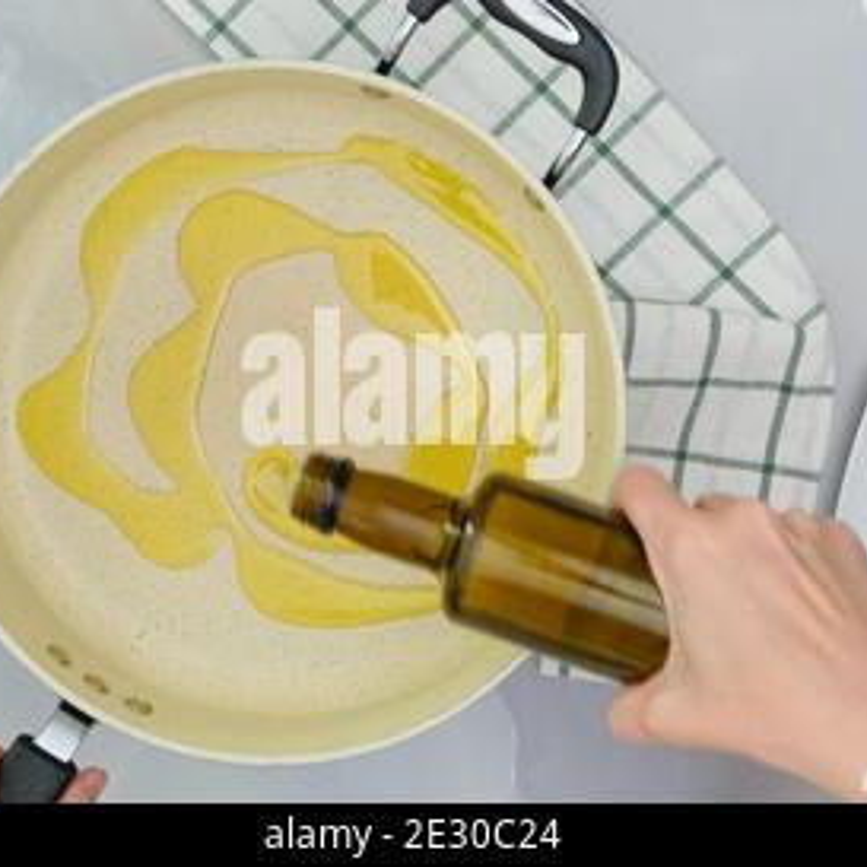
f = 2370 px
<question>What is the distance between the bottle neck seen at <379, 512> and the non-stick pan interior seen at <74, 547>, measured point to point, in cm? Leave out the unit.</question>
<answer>21.7</answer>
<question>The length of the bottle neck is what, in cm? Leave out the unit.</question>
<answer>6.0</answer>
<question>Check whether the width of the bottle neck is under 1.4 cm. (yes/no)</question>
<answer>No</answer>
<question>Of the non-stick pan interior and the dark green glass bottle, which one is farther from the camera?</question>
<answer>non-stick pan interior</answer>
